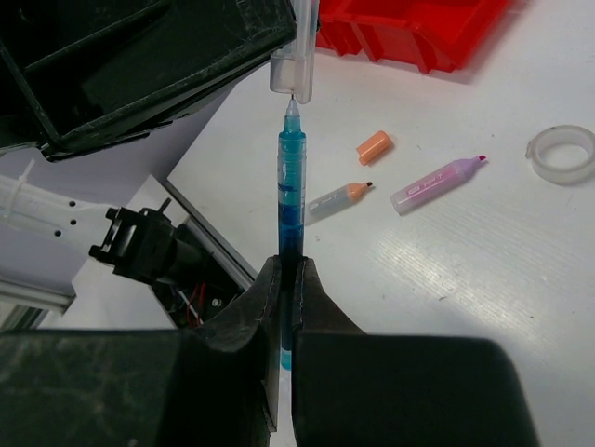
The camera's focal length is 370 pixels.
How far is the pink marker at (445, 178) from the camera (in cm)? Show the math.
Real size: about 10.4 cm
Endpoints: (393, 206), (486, 157)
Size in the image = sqrt((486 - 393)^2 + (206 - 157)^2) = 105 px
Distance = focal length * real size / size in the image = 370 * 10.4 / 105 = 36.6 cm
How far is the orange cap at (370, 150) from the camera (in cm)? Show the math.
Real size: about 4.3 cm
Endpoints: (359, 159), (388, 136)
Size in the image = sqrt((388 - 359)^2 + (159 - 136)^2) = 37 px
Distance = focal length * real size / size in the image = 370 * 4.3 / 37 = 43.0 cm
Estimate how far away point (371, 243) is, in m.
0.40
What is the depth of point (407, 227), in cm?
38.7
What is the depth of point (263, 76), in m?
0.67
